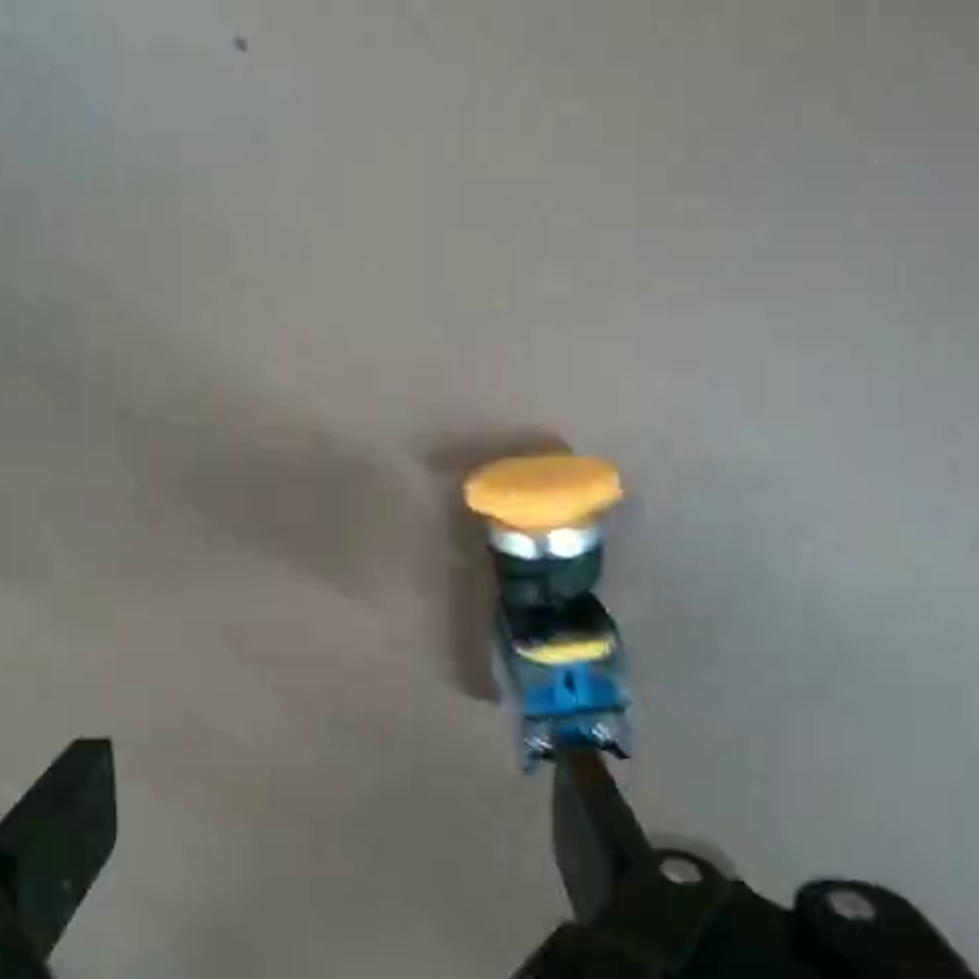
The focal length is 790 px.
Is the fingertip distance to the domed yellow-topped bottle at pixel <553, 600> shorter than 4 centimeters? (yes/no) No
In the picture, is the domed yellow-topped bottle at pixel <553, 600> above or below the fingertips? Above
